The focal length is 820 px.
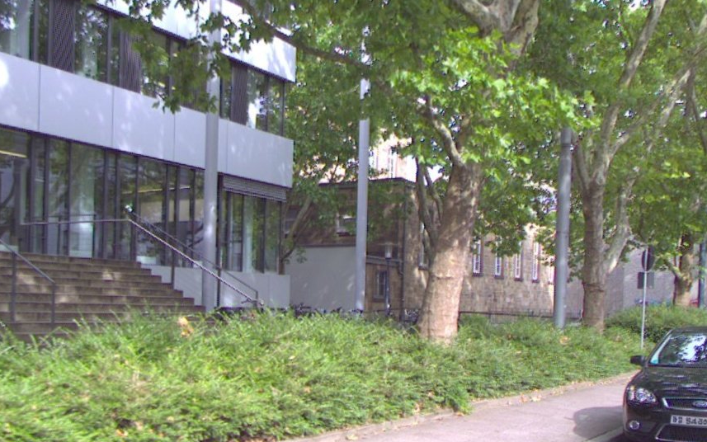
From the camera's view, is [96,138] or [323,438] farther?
[96,138]

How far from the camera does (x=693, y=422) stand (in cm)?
919

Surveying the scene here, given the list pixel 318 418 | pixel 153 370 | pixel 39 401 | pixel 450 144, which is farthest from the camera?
pixel 450 144

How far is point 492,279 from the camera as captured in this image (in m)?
53.0

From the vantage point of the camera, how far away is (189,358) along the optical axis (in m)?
7.83

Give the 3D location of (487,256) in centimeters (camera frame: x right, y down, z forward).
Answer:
(822, 218, 5235)

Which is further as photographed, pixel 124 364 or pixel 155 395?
pixel 124 364

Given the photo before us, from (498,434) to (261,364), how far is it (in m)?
2.85

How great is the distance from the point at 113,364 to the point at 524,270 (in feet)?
174

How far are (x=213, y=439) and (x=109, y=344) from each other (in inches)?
60.4

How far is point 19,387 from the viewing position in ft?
19.6

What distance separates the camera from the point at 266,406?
7.73m

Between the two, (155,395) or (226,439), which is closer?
(155,395)

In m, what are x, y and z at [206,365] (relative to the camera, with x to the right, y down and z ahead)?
(-1.56, 1.47, 8.50)

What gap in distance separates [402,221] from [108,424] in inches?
1448

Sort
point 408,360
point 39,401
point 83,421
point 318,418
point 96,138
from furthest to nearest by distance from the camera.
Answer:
point 96,138 > point 408,360 > point 318,418 > point 83,421 > point 39,401

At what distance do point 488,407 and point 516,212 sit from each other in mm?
34319

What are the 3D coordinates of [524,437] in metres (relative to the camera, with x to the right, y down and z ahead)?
(1.93, 2.36, 9.36)

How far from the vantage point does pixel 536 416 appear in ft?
36.0

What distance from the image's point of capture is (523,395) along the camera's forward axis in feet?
42.7

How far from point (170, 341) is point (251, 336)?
1.24 meters

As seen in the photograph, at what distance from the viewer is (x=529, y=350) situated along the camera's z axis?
588 inches

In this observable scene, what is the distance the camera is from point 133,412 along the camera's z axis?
21.1 ft
